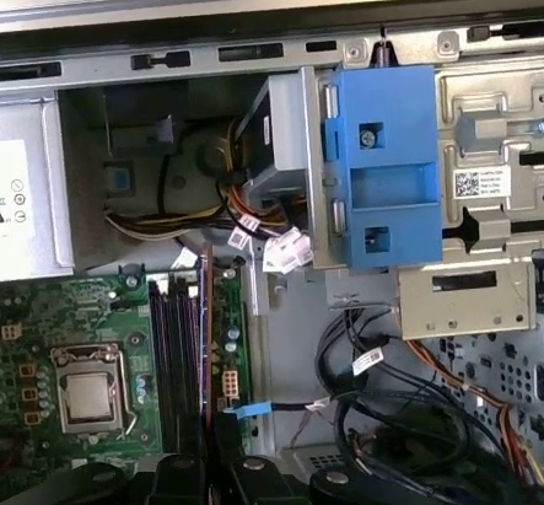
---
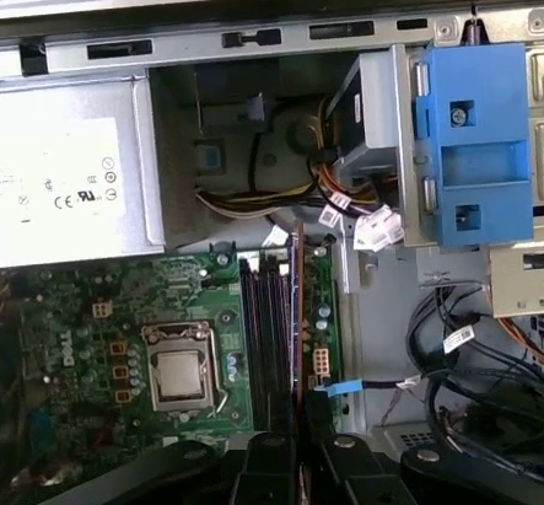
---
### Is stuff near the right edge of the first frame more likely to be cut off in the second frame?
yes

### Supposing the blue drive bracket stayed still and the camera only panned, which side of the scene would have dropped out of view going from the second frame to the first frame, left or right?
left

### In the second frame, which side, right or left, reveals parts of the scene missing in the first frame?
left

